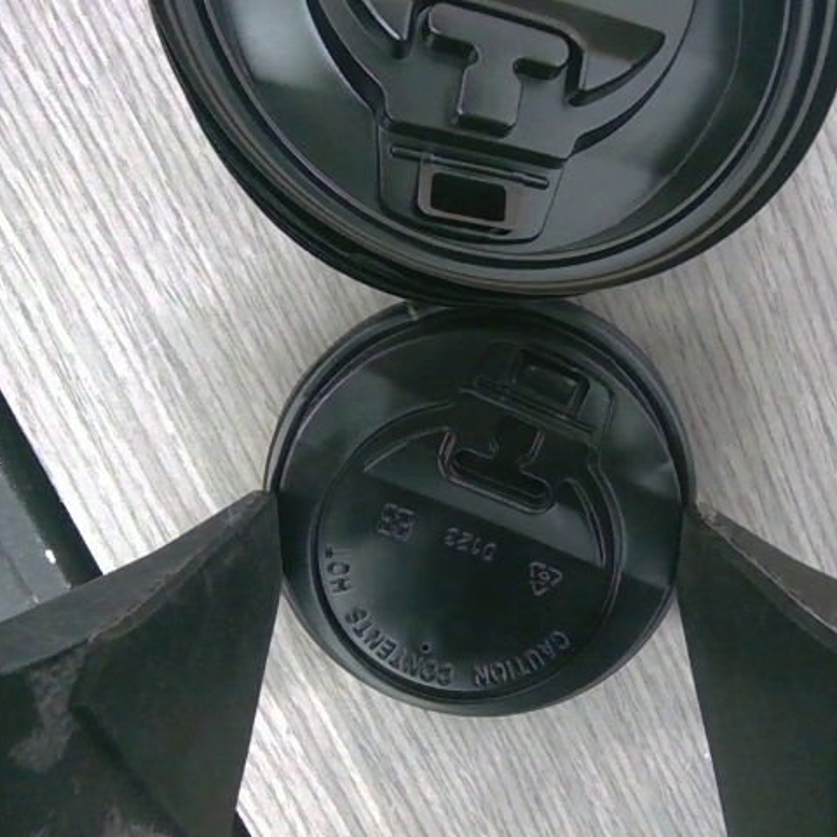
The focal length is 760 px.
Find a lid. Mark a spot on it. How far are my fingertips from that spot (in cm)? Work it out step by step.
Where the fingertips would meet: at (479, 519), depth ≈ 14.9 cm
Lid: at (496, 149), depth ≈ 10.7 cm
Forward = object depth - fingertip depth = 10.7 - 14.9 = -4.2 cm
Right of the fingertips ≈ 0.3 cm
Down from the fingertips ≈ -5.8 cm
Straight-line distance = √(forward² + right² + down²) = √((-4.2)² + 0.3² + (-5.8)²) = 7.2 cm
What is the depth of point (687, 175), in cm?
11.1
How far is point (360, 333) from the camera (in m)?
0.146
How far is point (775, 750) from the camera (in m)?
0.099
